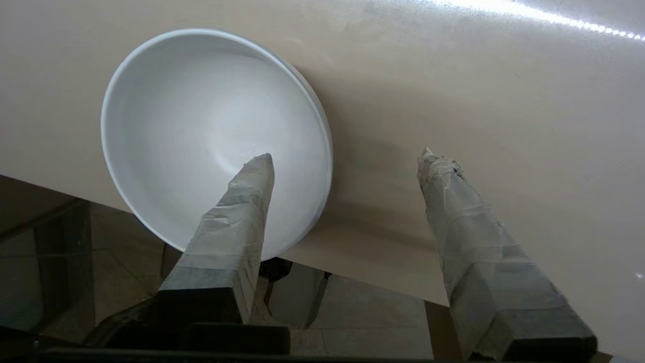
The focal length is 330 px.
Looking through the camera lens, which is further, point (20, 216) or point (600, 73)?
point (20, 216)

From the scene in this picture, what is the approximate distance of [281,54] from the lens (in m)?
0.18

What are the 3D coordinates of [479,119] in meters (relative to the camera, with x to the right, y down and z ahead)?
(0.085, -0.033, 0.176)

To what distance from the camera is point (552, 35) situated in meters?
0.16

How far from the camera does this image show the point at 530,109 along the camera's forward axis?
17.1 centimetres

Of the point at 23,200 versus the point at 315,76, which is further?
the point at 23,200

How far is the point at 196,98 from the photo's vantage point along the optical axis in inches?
7.15

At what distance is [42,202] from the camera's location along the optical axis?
1.14 m

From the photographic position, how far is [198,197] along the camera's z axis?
0.19 m

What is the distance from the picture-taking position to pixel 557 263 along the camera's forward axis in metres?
0.20

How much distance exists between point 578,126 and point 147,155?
0.23m

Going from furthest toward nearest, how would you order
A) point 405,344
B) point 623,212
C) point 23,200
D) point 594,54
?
point 405,344
point 23,200
point 623,212
point 594,54

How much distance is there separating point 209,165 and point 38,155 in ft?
0.43

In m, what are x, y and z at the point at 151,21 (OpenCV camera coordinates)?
(-0.095, -0.088, 0.180)

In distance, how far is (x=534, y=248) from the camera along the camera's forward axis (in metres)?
0.20

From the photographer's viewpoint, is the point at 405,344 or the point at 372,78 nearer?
the point at 372,78

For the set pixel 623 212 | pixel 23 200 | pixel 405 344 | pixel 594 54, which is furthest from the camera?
pixel 405 344

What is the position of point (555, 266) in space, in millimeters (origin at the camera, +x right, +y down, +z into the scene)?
(146, 53, 203)

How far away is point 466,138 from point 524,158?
1.37 inches

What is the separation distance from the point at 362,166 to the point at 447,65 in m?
0.07

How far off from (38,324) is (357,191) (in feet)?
5.80

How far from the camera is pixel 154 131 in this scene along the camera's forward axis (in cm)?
17.4

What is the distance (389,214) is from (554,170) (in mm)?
95
